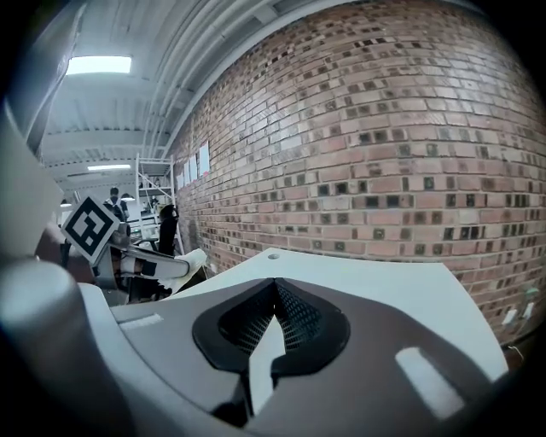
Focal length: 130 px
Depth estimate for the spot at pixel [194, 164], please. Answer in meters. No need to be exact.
1.23 metres.

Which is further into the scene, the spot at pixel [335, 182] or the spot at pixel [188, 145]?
The spot at pixel [188, 145].

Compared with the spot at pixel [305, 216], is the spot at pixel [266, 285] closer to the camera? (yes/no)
Yes.

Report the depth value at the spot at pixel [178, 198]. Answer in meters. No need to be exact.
1.77 metres.

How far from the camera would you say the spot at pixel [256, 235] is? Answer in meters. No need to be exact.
0.78 metres.

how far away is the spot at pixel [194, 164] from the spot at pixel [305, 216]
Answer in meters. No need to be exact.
1.35 metres.

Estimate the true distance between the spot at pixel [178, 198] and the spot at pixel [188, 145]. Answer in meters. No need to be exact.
0.87 metres.

